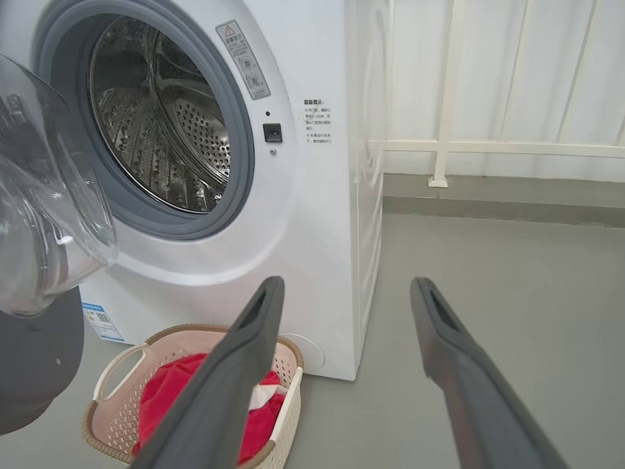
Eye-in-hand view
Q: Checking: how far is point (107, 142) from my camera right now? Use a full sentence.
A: Relative to the camera, point (107, 142) sits at a depth of 547 millimeters.
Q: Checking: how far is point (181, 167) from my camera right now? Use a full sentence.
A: Relative to the camera, point (181, 167) sits at a depth of 778 millimeters.
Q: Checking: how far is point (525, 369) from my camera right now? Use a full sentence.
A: Relative to the camera, point (525, 369) sits at a depth of 567 millimeters.
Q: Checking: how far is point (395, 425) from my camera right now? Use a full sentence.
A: Relative to the camera, point (395, 425) sits at a depth of 508 millimeters.
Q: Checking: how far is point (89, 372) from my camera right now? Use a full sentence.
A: Relative to the camera, point (89, 372) sits at a depth of 680 millimeters.
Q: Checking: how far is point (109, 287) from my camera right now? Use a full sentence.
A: Relative to the camera, point (109, 287) sits at a depth of 614 millimeters.
